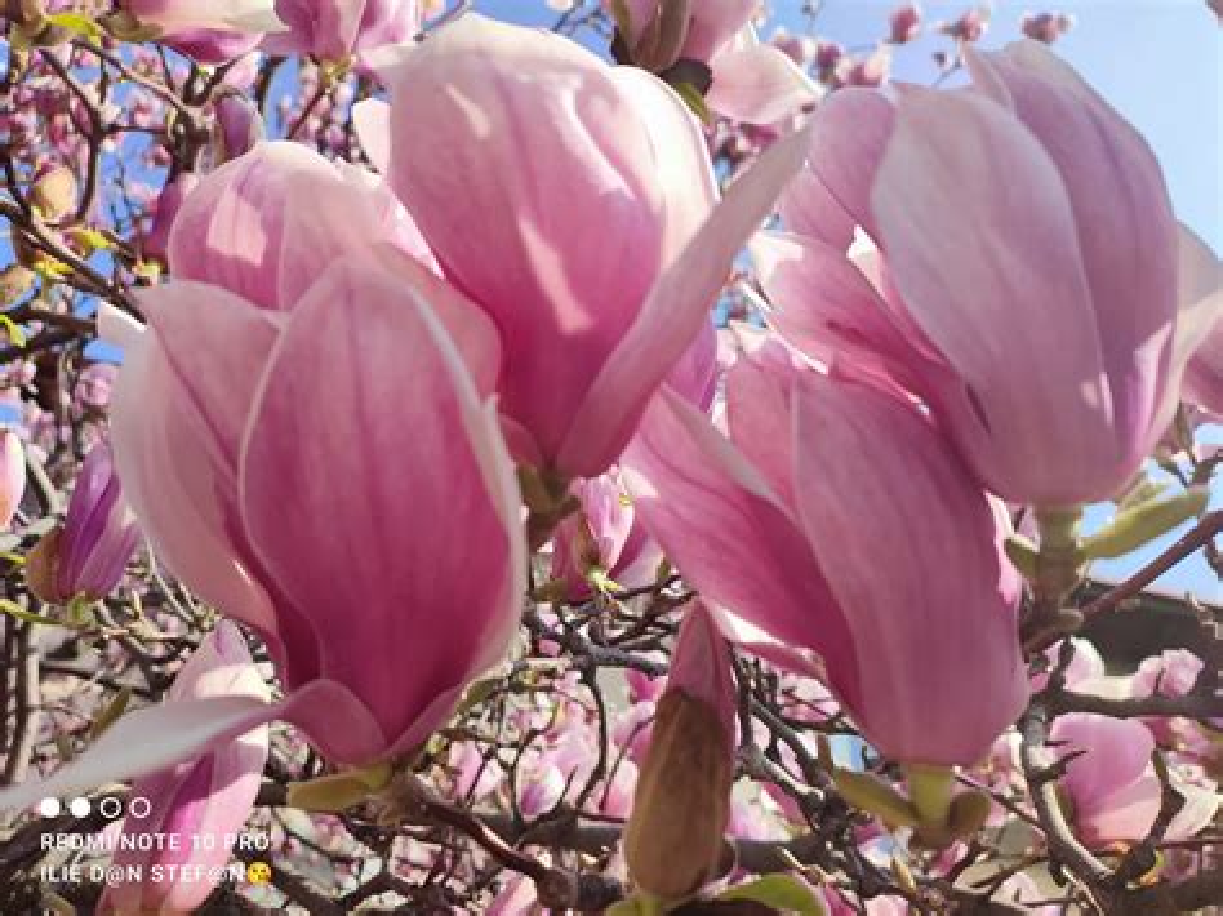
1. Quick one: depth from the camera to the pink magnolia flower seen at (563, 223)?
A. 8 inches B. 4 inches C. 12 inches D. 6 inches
C.
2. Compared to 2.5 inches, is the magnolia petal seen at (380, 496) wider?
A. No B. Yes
A.
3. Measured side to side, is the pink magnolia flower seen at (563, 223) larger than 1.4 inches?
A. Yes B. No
A.
